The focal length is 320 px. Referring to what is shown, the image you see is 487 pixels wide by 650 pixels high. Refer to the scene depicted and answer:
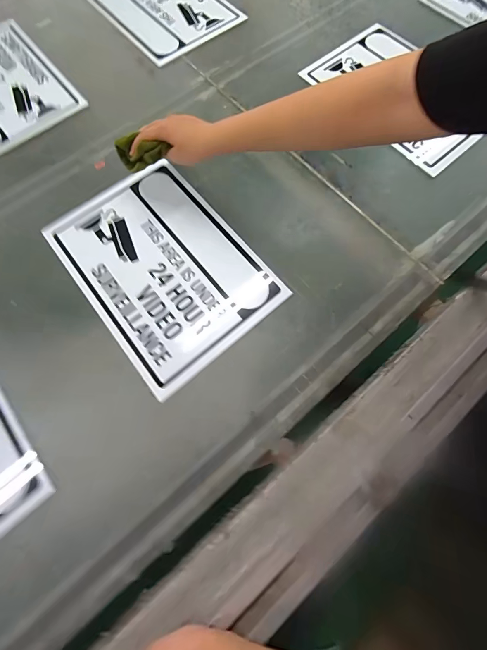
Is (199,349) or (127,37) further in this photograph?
(127,37)

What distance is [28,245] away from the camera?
1.707 ft

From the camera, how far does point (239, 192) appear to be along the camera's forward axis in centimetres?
53.5

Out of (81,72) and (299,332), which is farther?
(81,72)

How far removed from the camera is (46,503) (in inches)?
17.18

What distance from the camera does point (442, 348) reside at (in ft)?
1.570

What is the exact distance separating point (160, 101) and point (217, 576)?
2.612 ft

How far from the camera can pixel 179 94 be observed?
62.4 centimetres

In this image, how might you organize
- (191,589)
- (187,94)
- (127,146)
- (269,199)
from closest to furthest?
(191,589)
(127,146)
(269,199)
(187,94)

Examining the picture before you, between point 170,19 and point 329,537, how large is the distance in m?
1.008

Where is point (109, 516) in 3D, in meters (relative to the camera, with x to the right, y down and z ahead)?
(-0.167, 0.232, 0.443)

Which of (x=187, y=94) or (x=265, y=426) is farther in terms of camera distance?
(x=187, y=94)

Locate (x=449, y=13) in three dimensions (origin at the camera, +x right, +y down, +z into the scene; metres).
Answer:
(0.479, -0.726, 0.657)

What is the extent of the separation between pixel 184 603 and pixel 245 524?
0.099 metres

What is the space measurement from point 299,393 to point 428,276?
0.280 meters

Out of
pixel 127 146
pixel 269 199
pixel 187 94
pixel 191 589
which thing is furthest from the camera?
pixel 187 94

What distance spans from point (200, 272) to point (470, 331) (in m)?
0.416

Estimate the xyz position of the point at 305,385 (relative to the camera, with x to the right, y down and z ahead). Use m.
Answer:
(0.090, 0.080, 0.475)

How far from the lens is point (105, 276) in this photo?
0.508 m

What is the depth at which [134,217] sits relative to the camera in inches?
21.03

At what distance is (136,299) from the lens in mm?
500

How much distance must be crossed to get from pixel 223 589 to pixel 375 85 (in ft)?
1.823

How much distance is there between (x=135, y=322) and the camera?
492 millimetres
